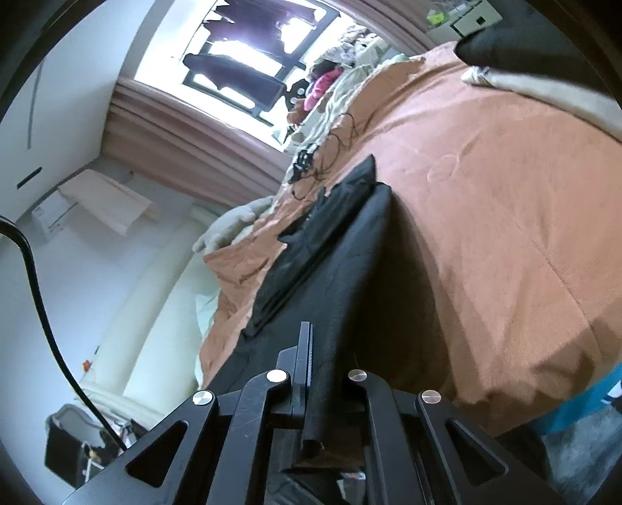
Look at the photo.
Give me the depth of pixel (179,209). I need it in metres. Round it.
Approx. 1.90 metres
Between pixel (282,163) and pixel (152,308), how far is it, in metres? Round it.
Approx. 1.39 metres
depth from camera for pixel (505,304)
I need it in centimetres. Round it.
Approx. 13 centimetres
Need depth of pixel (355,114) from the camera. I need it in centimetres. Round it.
Approx. 72 centimetres
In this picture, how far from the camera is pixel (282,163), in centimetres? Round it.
Approx. 169 centimetres
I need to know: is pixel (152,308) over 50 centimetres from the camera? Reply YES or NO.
YES
